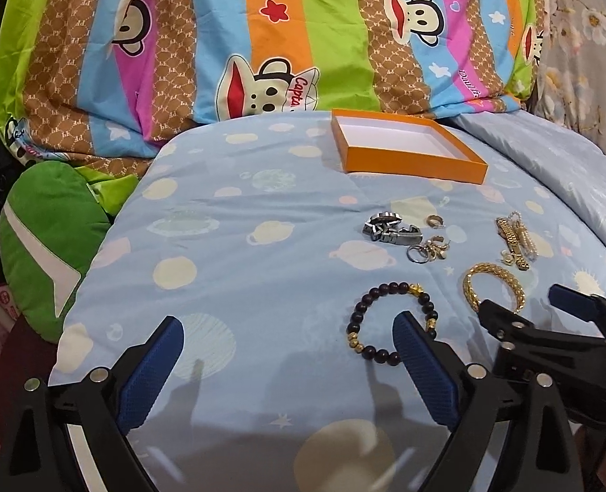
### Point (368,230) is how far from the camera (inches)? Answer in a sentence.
I'd estimate 9.3 inches.

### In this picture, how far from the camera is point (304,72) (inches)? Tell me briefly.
19.0 inches from the camera.

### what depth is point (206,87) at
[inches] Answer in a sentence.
I'd say 18.0 inches.

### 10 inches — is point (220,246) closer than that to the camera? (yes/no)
Yes.

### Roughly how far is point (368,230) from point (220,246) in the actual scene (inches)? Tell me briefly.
Roughly 5.0 inches.

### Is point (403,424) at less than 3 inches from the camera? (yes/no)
No.

